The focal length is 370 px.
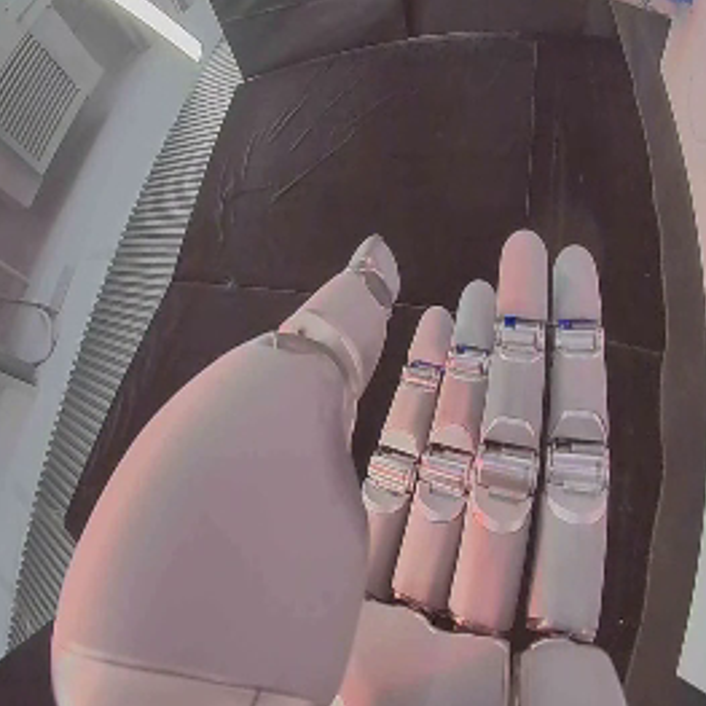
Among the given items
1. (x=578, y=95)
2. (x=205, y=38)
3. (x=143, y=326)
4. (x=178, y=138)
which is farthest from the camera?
(x=205, y=38)

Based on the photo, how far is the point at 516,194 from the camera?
2.448 ft

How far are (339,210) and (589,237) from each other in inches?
22.97

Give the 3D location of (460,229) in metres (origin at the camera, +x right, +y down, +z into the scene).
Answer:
(0.236, -0.217, 0.768)

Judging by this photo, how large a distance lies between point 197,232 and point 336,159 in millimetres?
496

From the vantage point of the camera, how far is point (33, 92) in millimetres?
1205

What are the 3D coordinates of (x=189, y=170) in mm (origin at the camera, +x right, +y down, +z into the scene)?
(-639, -596, 1291)

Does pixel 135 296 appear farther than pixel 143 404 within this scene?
Yes

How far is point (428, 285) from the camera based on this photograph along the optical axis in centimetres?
75.5

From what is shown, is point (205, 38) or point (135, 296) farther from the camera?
point (205, 38)

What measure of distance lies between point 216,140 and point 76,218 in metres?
0.845

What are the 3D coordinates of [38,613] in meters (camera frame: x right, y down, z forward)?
(-1.100, 0.727, 0.834)

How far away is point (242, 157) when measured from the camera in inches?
44.37

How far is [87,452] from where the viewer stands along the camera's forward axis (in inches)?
39.03

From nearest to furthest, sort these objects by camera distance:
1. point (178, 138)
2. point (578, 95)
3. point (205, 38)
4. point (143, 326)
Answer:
point (578, 95)
point (143, 326)
point (178, 138)
point (205, 38)

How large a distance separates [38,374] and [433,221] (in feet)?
5.239

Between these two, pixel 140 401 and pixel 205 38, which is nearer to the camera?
pixel 140 401

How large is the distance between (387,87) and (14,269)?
1806 mm

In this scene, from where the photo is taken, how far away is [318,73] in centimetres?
113.3

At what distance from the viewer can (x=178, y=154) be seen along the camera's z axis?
1.376 m

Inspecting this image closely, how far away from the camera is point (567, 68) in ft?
2.703

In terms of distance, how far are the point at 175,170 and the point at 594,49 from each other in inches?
60.88

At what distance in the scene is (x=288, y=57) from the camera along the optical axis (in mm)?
1200
